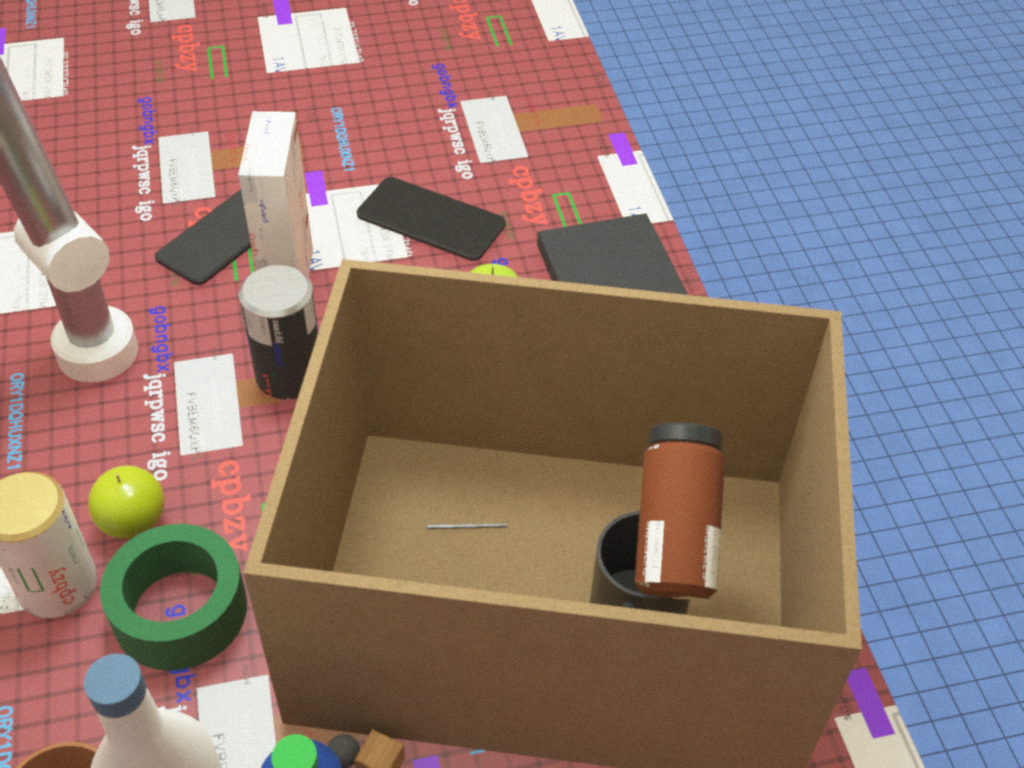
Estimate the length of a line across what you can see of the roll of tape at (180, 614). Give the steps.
Real span ≈ 12.0 cm
Opposite edges: (151, 529), (197, 665)
Span in the image = sqrt((197 - 151)^2 + (665 - 529)^2) = 144 px
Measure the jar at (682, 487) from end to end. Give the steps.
Real span ≈ 12.9 cm
Opposite edges: (675, 597), (687, 423)
Span in the image = sqrt((687 - 675)^2 + (597 - 423)^2) = 174 px
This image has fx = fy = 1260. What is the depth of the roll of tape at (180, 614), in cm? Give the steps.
Depth = focal length * real span / span in the image = 1260 * 12.0 / 144 = 105.0 cm
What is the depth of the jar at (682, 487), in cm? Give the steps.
Depth = focal length * real span / span in the image = 1260 * 12.9 / 174 = 93.4 cm
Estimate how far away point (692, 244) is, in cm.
239.6
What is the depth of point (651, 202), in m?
1.402
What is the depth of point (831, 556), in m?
0.875
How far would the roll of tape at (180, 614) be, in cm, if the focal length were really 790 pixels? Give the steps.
Depth = focal length * real span / span in the image = 790 * 12.0 / 144 = 65.8 cm
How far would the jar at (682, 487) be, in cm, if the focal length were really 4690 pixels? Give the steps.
Depth = focal length * real span / span in the image = 4690 * 12.9 / 174 = 347.7 cm
